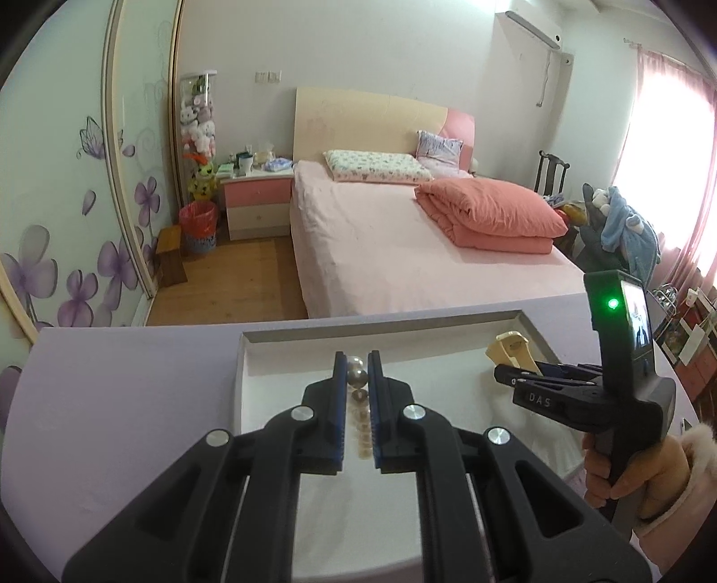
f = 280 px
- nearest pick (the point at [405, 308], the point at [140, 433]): point at [140, 433]
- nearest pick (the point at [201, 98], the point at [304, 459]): point at [304, 459]
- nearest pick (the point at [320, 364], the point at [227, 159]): point at [320, 364]
